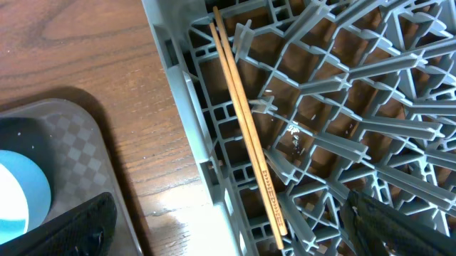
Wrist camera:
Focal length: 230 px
what is distance of the light blue bowl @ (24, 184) to the camera
[cm] Roughly is fine.
Answer:
Somewhere near 22 centimetres.
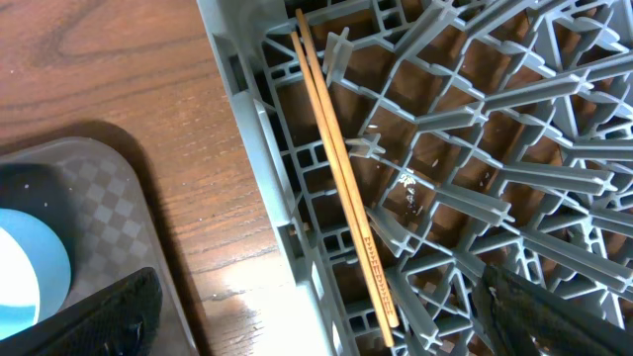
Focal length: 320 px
what is distance of the light blue bowl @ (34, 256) to the camera
[cm] Roughly is fine.
Answer:
Somewhere near 22 centimetres.
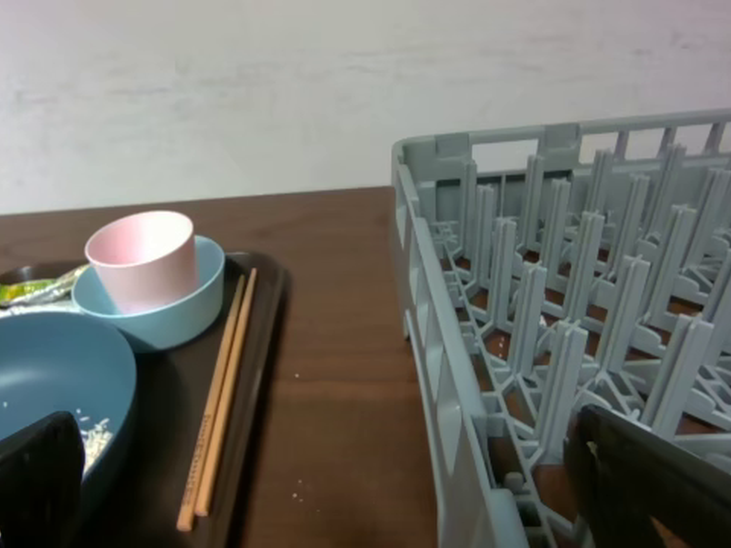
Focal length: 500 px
what is distance of the light blue bowl @ (157, 329) to the camera
[cm] Roughly is fine.
Answer:
Somewhere near 36 centimetres.
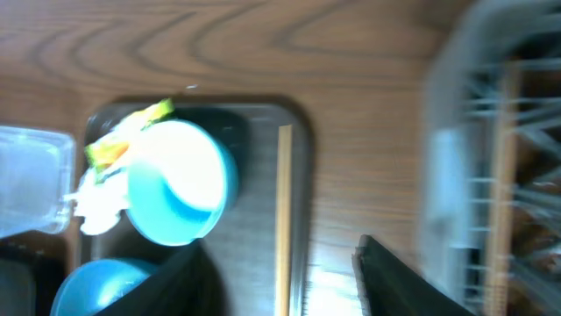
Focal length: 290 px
what is distance of the black tray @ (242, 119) to the camera
[cm] Roughly is fine.
Answer:
Somewhere near 30 centimetres.
